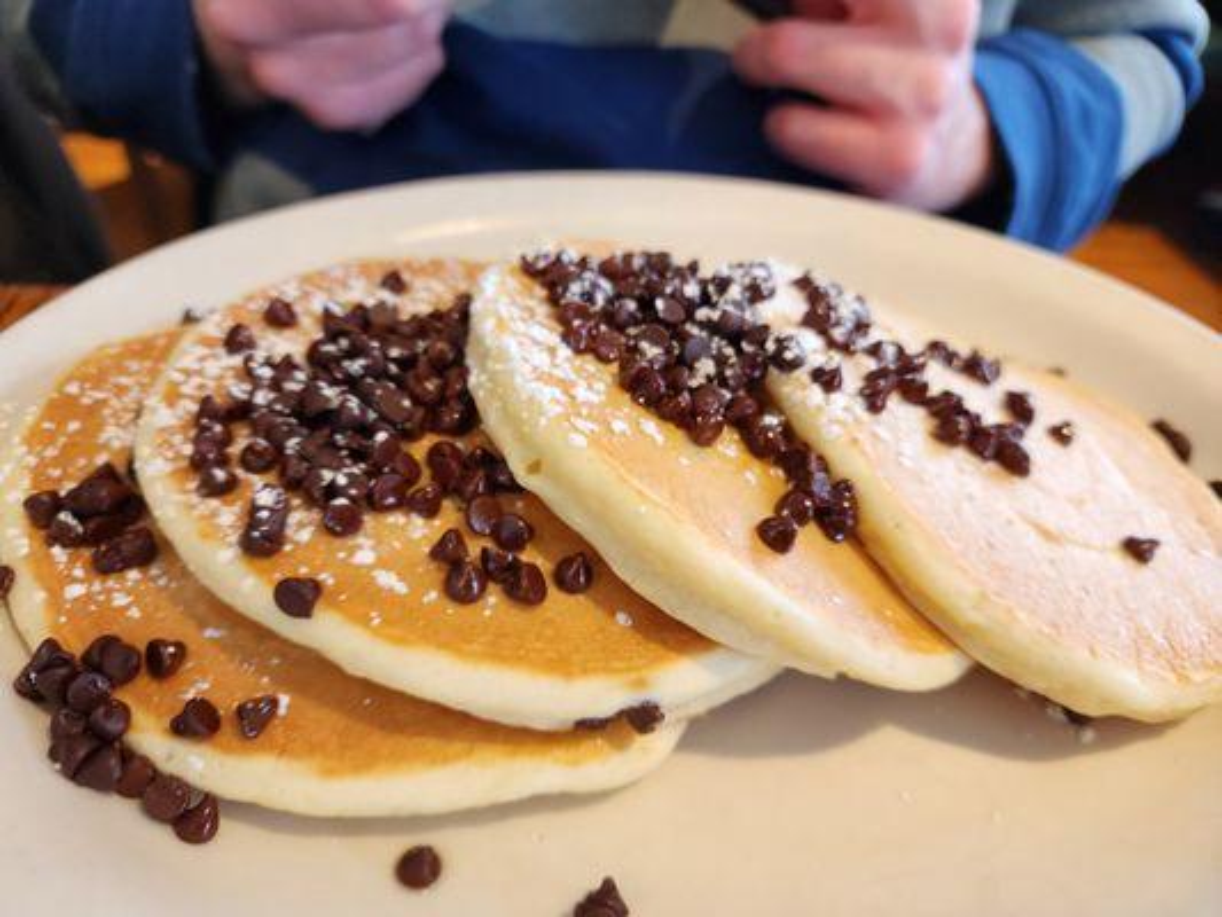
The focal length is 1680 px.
[INFO] 3D distance between the pancake at column 393, row 546 and the spot at column 471, row 656: 2.8 centimetres.
[INFO] camera range to the pancake at column 393, row 546: 30.4 centimetres.
[INFO] front-most of the spot at column 863, row 477, the spot at column 569, row 42: The spot at column 863, row 477.
[INFO] the spot at column 863, row 477–the spot at column 1016, row 143 distance: 17.5 centimetres.
[INFO] estimated depth of the spot at column 1016, row 143: 44.9 centimetres.
